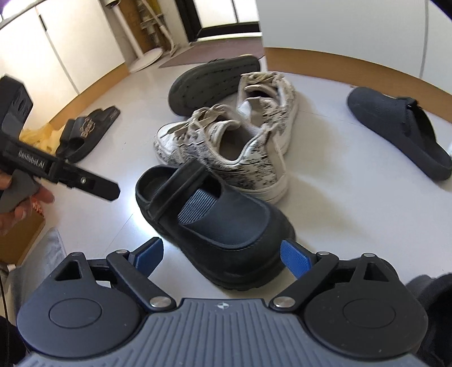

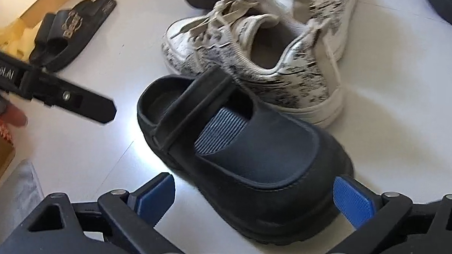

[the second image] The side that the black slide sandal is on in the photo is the left.
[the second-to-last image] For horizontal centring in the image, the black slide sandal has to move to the right.
